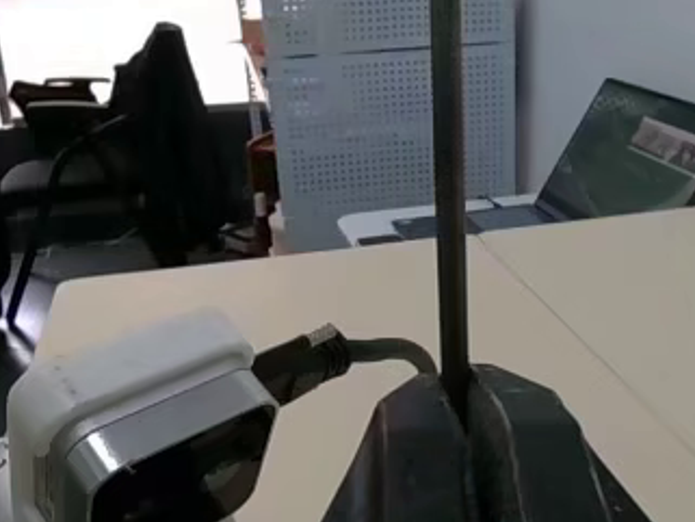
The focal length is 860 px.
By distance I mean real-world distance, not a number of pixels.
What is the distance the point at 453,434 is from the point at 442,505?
0.034 ft

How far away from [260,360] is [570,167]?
1.264 metres

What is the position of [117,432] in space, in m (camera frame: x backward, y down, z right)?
(-0.151, 0.031, -0.041)

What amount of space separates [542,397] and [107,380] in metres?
0.097

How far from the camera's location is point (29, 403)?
153 mm

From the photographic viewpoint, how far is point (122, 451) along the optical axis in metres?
0.149

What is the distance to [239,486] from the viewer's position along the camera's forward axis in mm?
185

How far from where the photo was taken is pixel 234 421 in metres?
0.162

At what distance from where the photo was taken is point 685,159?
3.596 ft

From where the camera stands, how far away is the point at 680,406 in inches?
19.00

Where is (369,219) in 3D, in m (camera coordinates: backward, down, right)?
(-1.377, -0.064, 0.036)

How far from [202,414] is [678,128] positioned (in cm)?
110.0

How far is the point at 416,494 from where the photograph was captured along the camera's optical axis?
6.9 centimetres

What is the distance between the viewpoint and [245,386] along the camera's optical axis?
165 millimetres

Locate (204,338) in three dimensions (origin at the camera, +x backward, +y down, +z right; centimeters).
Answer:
(-16.8, 1.6, -2.8)

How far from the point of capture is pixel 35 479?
0.529ft
